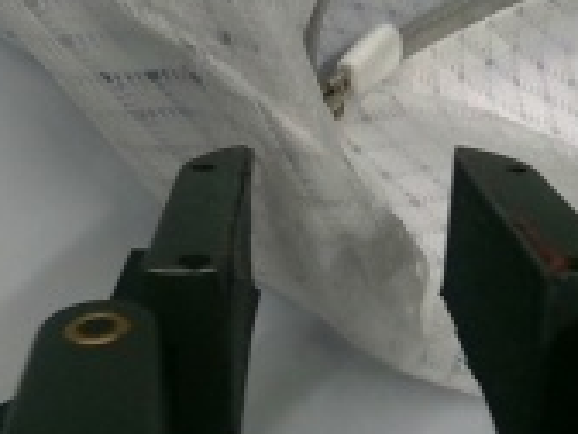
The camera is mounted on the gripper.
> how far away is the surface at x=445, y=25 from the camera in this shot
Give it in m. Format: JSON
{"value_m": 0.156}
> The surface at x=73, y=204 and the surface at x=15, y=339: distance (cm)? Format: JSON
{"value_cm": 2.7}
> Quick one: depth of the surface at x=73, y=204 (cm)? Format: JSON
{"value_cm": 14.4}
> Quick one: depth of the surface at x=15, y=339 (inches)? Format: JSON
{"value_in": 5.3}
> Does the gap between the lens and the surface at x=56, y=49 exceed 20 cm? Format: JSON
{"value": false}
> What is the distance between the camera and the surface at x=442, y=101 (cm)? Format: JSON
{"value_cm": 15.9}
